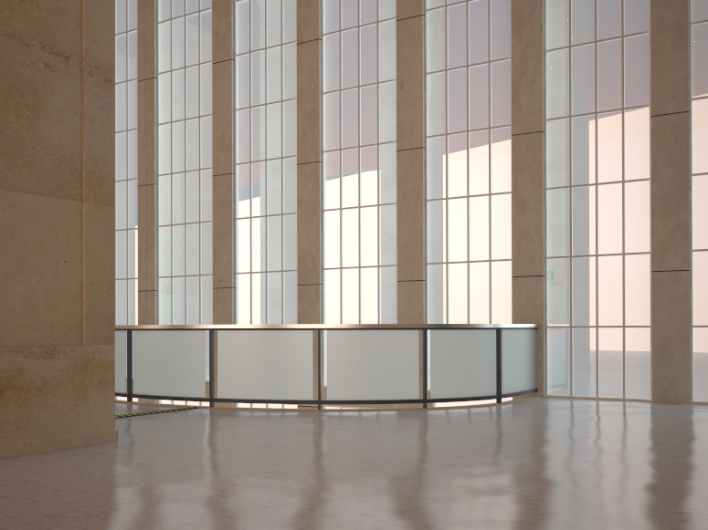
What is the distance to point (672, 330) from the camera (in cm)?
1782

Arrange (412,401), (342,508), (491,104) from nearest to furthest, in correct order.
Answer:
(342,508) < (412,401) < (491,104)

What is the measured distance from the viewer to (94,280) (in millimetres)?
11824

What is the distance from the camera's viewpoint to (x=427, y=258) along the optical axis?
2138cm

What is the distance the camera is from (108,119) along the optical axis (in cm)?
1223

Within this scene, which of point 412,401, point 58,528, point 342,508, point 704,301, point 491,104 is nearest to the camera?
point 58,528

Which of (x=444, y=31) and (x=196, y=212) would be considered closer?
(x=444, y=31)

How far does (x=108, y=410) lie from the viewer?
11880 mm

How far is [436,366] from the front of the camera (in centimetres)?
1669

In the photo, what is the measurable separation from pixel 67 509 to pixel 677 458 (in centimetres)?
735

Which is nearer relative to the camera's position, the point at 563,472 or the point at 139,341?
the point at 563,472

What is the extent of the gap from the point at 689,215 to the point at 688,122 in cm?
205

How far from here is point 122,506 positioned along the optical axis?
24.6 ft

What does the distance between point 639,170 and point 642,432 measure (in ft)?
26.0

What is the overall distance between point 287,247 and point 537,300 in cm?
789

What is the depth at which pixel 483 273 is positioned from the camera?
20517 mm

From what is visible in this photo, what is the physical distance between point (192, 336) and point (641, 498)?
37.6 feet

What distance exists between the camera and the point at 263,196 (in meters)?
24.5

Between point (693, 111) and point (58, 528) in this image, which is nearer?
point (58, 528)

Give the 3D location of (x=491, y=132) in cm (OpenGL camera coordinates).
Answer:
(348, 333, -2067)

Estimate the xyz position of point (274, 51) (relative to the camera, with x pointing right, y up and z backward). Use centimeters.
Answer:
(-236, 633, -2464)

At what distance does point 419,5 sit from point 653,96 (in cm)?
678

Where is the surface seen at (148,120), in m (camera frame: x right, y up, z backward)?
(-6.77, 4.73, -27.16)
